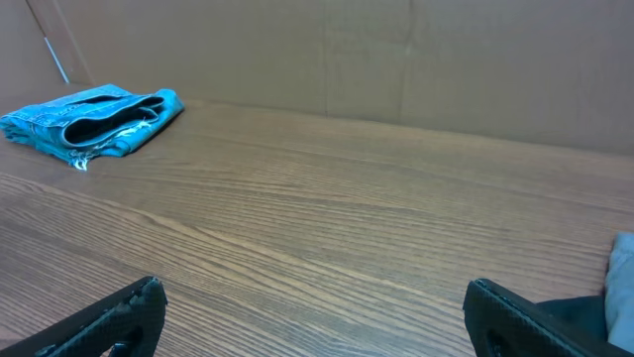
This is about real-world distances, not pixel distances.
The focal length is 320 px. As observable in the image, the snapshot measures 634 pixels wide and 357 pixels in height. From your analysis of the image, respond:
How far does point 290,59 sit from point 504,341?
2.048 ft

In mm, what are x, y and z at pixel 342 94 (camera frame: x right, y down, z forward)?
(55, -162, 632)

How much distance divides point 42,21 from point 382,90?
892 millimetres

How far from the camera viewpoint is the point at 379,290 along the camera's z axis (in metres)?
0.299

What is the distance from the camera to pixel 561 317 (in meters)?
0.256

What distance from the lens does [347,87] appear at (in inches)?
24.49

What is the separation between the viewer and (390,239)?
1.165 feet

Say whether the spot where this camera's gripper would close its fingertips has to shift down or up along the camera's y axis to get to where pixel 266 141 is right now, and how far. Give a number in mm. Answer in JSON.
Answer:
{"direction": "up", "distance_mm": 97}

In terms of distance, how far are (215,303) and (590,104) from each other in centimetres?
60.3

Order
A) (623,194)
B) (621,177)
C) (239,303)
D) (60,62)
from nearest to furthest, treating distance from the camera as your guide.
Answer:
(239,303) < (623,194) < (621,177) < (60,62)

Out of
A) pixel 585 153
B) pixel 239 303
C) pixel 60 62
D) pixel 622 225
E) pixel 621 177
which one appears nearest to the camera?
pixel 239 303

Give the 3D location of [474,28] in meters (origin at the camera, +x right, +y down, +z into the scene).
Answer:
(0.250, -0.232, 0.499)

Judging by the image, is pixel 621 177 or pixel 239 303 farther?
pixel 621 177

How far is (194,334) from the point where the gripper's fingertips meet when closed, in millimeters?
218

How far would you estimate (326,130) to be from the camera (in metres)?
0.601

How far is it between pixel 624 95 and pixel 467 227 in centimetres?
35.2

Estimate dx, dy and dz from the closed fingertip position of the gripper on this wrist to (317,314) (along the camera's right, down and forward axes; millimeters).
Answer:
(3, 85, 184)

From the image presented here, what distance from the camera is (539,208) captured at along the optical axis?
0.396m

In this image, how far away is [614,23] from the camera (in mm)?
437

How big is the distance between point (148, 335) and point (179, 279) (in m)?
0.250

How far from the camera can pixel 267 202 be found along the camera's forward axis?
0.416 m

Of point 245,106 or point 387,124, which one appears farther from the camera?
point 245,106

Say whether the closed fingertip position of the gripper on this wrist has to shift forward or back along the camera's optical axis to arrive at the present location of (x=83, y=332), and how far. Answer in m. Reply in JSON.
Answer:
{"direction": "back", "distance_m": 0.032}

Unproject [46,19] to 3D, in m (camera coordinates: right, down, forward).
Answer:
(-0.685, -0.402, 0.814)

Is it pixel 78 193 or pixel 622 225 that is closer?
pixel 622 225

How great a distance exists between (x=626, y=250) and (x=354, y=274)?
0.877 feet

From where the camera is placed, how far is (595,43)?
455 mm
